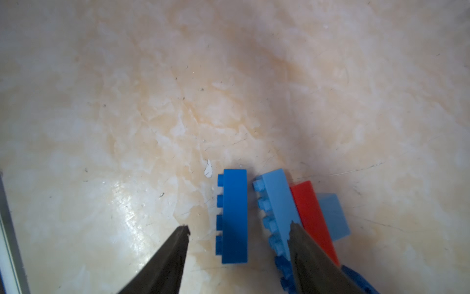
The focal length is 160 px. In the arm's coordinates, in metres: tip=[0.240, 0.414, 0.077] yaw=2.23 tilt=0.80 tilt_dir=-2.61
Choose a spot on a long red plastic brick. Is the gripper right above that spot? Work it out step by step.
Long red plastic brick: pixel (312, 219)
Spot straight below the gripper: (231, 231)
Gap right in the picture ~ 0.065 m
Gap up in the picture ~ 0.008 m
Picture right, in the arm's axes = (cos(yaw), sin(yaw)) = (cos(2.23), sin(2.23)) = (-0.612, 0.790)
Picture up, in the arm's axes = (-sin(yaw), cos(yaw)) = (-0.790, -0.612)
Move = gap right * picture right + gap up * picture up = 0.065 * (-0.612, 0.790) + 0.008 * (-0.790, -0.612) = (-0.046, 0.046) m
Goal = tip + move = (0.240, 0.414) + (-0.046, 0.046) = (0.194, 0.460) m
Length of the move = sqrt((-0.046)**2 + 0.046**2) = 0.065 m
Lined up (within 0.02 m)? 0.065 >= 0.02, so no
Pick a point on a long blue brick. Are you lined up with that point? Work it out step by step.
Long blue brick: pixel (232, 221)
Spot straight below the gripper: (231, 231)
Gap right in the picture ~ 0.001 m
Gap up in the picture ~ 0.007 m
Picture right, in the arm's axes = (cos(yaw), sin(yaw)) = (cos(2.23), sin(2.23)) = (-0.612, 0.790)
Picture up, in the arm's axes = (-sin(yaw), cos(yaw)) = (-0.790, -0.612)
Move = gap right * picture right + gap up * picture up = 0.001 * (-0.612, 0.790) + 0.007 * (-0.790, -0.612) = (-0.006, -0.003) m
Goal = tip + move = (0.240, 0.414) + (-0.006, -0.003) = (0.234, 0.411) m
Length of the move = sqrt((-0.006)**2 + (-0.003)**2) = 0.007 m
Lined up (within 0.02 m)? 0.007 < 0.02, so yes
